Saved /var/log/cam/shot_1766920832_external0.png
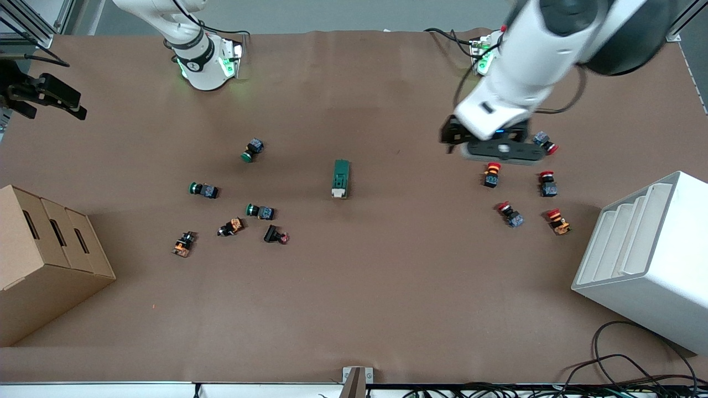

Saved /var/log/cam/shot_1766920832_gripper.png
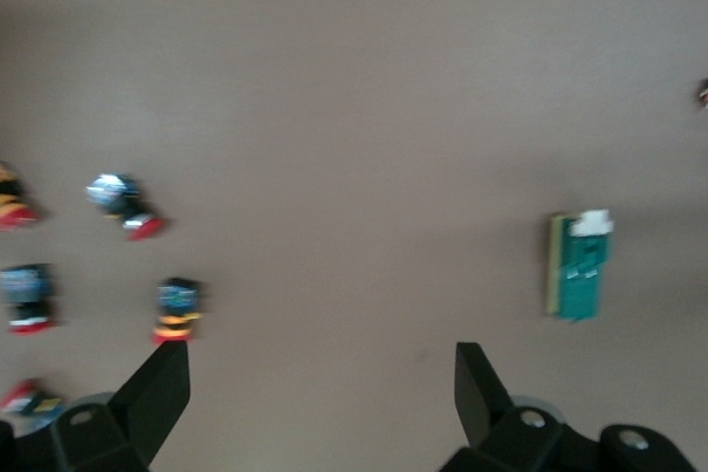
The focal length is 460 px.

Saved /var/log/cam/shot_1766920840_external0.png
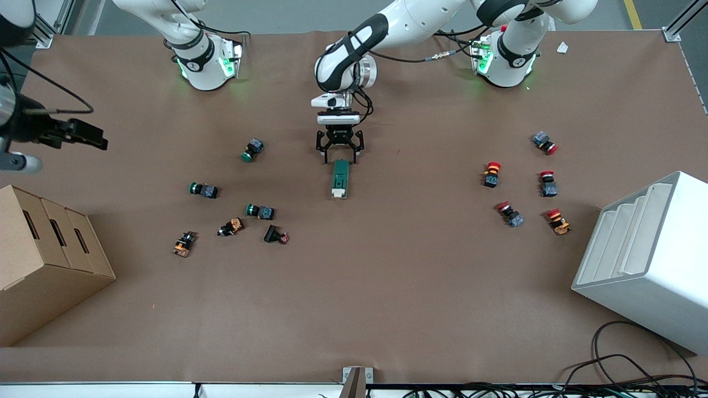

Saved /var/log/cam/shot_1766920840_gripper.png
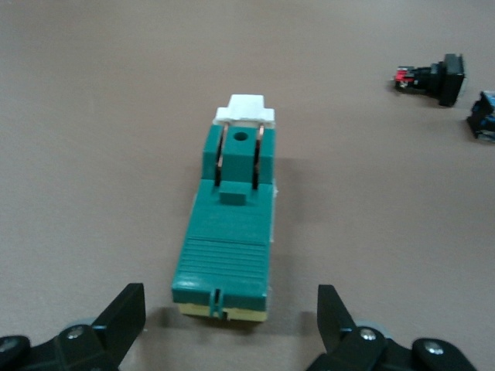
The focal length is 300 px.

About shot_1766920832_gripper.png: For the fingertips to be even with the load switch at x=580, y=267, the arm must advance 35 cm.
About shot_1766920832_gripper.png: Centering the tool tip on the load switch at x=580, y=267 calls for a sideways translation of 27 cm to the right.
